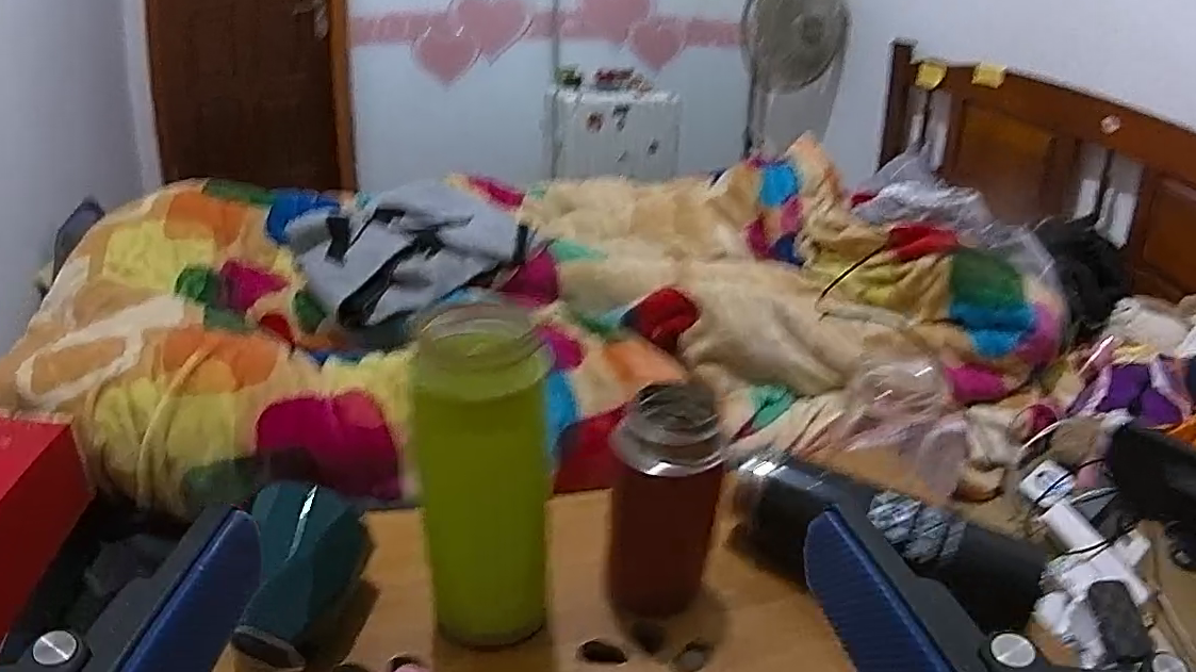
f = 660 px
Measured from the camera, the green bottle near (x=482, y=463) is 27 centimeters away.
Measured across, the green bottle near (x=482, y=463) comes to 6 centimeters.
